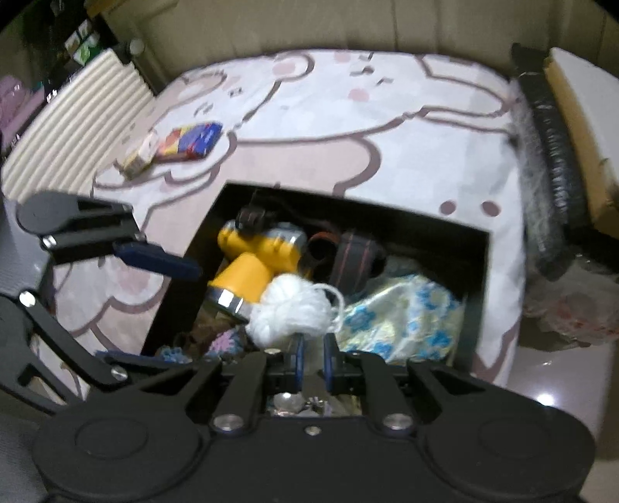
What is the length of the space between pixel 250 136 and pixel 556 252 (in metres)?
0.357

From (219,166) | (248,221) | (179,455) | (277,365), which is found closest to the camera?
(179,455)

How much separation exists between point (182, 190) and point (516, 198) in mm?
378

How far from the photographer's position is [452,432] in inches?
2.01

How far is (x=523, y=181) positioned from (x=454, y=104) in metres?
0.146

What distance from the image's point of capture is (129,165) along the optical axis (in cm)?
34.8

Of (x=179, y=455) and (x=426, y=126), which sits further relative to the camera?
(x=426, y=126)

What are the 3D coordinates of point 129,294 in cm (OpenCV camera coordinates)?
(-21.4, 2.5, 27.8)

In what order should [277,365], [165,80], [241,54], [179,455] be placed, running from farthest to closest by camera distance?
[165,80], [241,54], [277,365], [179,455]

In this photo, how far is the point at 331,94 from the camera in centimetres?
34.3

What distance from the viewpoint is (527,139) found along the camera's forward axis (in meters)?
0.210

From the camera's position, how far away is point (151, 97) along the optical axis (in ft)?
1.748

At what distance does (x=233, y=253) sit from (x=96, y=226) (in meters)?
0.106

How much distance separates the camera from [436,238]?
0.182 m

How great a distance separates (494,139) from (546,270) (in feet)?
0.554

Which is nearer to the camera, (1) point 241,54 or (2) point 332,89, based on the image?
(2) point 332,89

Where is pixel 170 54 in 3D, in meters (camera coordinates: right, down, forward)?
(-0.369, -0.549, 0.501)

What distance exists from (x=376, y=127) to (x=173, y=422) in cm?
33.2

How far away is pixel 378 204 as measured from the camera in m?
0.177

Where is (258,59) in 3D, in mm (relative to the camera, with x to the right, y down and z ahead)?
(-117, -423, 450)

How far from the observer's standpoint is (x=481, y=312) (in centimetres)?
13.9

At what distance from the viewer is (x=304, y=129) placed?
0.320m

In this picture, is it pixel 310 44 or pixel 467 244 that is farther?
pixel 310 44
